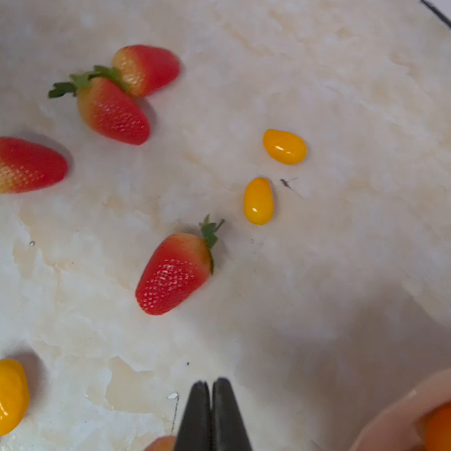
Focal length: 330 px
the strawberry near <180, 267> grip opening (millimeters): 39
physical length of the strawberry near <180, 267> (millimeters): 90
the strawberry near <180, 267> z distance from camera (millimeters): 228
